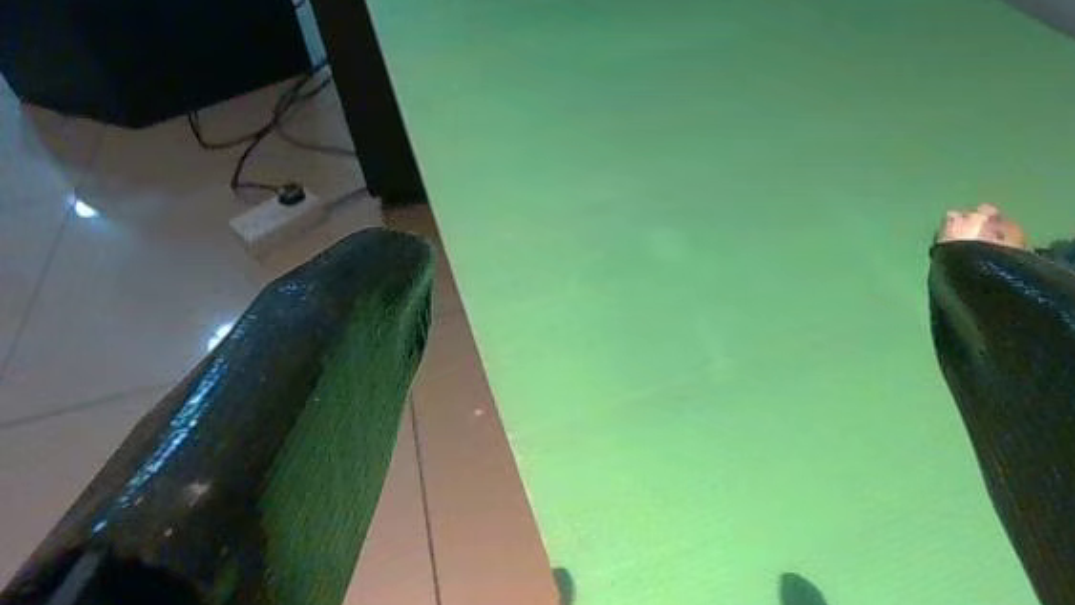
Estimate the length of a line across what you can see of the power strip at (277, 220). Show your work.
Actual size ≈ 11.8 cm
Opposite edges: (242, 242), (316, 197)
Apparent size = √((316 - 242)² + (242 - 197)²) = 87 px
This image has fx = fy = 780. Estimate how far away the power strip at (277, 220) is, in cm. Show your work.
Depth = focal length × actual size / apparent size = 780 × 11.8 / 87 = 105.8 cm
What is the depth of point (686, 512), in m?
0.274
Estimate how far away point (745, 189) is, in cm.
41.6
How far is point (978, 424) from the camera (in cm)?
8.7
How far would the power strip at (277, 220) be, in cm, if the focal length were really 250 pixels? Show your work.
Depth = focal length × actual size / apparent size = 250 × 11.8 / 87 = 33.9 cm
